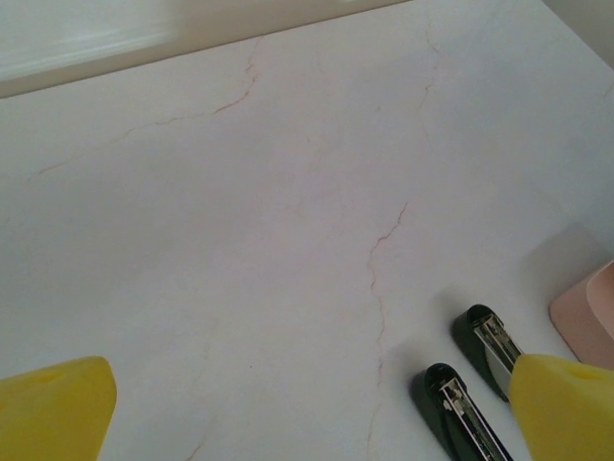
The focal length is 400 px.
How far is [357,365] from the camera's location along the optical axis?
10.47 inches

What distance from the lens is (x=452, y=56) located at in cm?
43.8

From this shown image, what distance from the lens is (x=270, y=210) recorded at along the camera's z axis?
0.982 feet

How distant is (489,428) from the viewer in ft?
0.793

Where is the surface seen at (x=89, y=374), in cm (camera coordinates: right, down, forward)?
(-4.7, 3.1, 8.5)

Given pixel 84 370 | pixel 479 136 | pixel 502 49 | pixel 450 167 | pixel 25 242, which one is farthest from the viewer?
pixel 502 49

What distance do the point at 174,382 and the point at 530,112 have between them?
43.8cm

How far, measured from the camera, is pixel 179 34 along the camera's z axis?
1.131 feet

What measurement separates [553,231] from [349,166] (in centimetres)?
20.0

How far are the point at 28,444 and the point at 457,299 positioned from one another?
0.291 meters

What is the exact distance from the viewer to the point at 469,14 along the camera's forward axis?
1.589ft

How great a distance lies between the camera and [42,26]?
0.274m

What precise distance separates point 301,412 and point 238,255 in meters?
0.110

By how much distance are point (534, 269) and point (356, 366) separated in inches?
7.36

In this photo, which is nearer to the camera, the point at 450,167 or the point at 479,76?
the point at 450,167

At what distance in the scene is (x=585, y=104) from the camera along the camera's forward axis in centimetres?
46.4

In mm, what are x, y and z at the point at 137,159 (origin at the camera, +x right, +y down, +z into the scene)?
(-124, -52, 289)

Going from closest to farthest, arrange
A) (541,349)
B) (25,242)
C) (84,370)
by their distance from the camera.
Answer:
(84,370) → (25,242) → (541,349)

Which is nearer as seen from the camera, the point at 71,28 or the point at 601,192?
the point at 71,28

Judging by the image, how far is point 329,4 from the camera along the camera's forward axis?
421 mm

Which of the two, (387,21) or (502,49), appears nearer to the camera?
(387,21)

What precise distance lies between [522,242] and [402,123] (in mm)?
152

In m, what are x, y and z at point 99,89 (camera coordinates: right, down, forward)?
(-0.162, -0.110, 0.306)
